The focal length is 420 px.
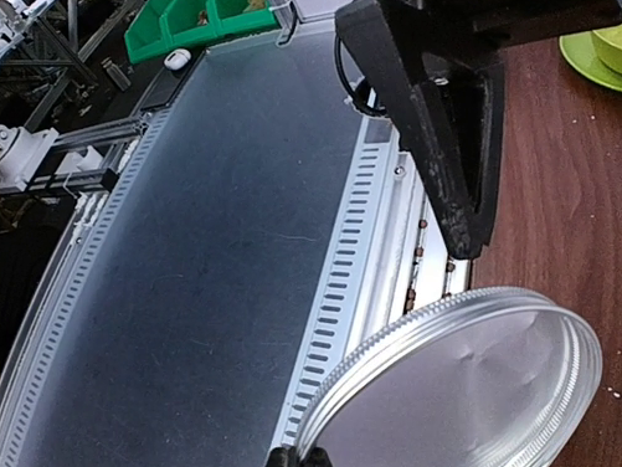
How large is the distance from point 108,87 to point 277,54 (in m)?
2.992

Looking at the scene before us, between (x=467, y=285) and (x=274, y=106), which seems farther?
(x=274, y=106)

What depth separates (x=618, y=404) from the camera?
0.755 feet

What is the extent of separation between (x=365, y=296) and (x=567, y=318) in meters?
0.266

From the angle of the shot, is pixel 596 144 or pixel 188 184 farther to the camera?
pixel 188 184

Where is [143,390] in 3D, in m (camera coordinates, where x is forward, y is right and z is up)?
(0.380, -0.167, -0.158)

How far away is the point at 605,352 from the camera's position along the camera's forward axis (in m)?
0.253

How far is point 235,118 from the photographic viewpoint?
0.560 meters

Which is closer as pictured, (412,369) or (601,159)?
(412,369)

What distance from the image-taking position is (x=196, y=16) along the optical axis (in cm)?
79.4

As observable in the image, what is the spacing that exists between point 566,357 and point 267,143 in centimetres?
44.8

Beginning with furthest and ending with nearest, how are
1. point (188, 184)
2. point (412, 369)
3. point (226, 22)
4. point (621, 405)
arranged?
point (226, 22) > point (188, 184) > point (621, 405) > point (412, 369)

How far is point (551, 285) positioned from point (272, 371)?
0.242 metres

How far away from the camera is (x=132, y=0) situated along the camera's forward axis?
3.448 metres

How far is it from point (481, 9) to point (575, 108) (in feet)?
1.122

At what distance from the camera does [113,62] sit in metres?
3.028

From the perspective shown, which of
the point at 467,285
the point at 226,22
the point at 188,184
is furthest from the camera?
the point at 226,22

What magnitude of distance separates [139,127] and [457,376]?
2.194 feet

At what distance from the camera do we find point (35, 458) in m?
0.380

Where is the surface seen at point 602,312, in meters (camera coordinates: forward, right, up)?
(0.269, 0.226, -0.060)

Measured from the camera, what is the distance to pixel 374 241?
0.377 m

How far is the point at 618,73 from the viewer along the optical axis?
35.3 cm

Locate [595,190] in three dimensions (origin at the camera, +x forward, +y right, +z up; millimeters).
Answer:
(320, 256, 39)
